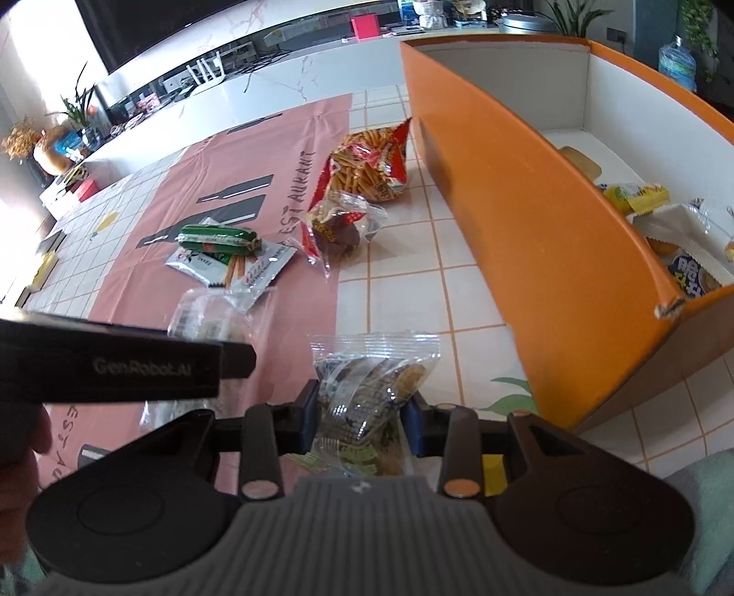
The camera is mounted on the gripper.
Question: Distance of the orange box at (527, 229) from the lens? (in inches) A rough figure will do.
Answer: About 5 inches

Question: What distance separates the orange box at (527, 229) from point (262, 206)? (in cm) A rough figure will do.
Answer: About 26 centimeters

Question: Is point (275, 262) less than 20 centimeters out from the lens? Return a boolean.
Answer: False

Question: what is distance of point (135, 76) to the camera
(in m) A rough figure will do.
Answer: About 1.38 meters

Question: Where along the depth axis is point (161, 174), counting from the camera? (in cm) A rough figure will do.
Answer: About 46 centimeters

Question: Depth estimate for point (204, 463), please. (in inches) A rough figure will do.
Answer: About 3 inches

